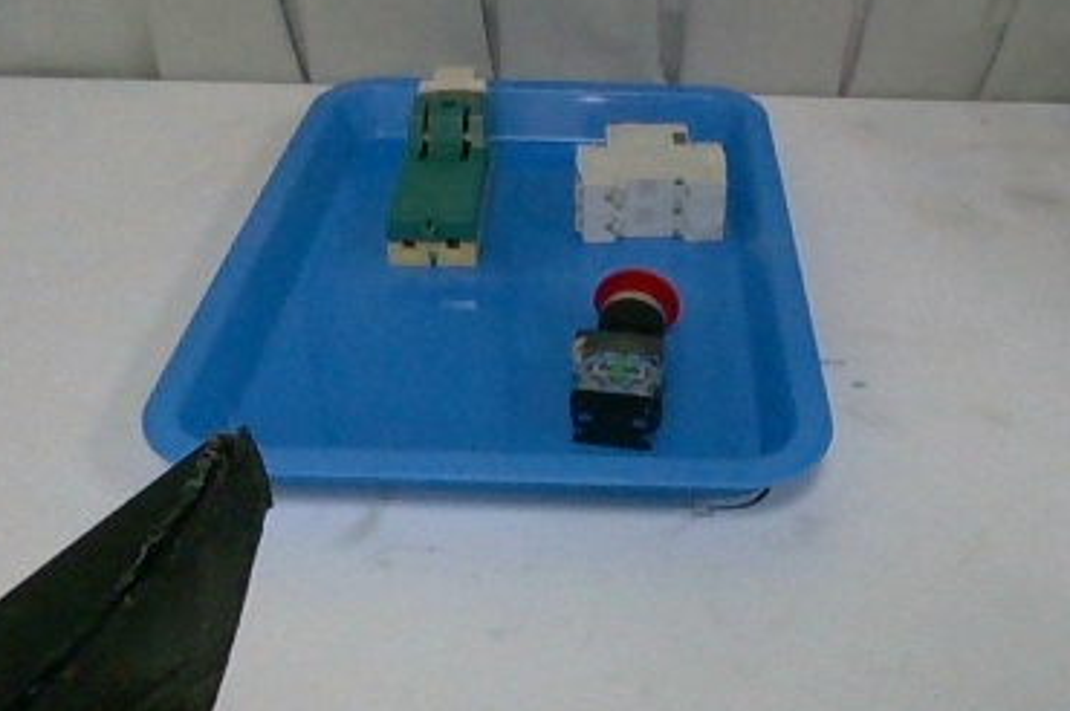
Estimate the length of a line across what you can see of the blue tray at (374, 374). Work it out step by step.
Physical span ≈ 25.8 cm
Edges: (217, 275), (804, 298)
Span in the image = √((804 − 217)² + (298 − 275)²) = 587 px
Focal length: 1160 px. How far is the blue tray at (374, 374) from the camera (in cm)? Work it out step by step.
Depth = focal length × physical span ÷ span in the image = 1160 × 25.8 ÷ 587 = 51.0 cm
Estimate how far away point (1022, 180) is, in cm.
66.2
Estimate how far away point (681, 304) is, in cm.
54.8
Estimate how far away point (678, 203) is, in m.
0.582
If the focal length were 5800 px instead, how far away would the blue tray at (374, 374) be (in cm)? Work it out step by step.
Depth = focal length × physical span ÷ span in the image = 5800 × 25.8 ÷ 587 = 254.9 cm
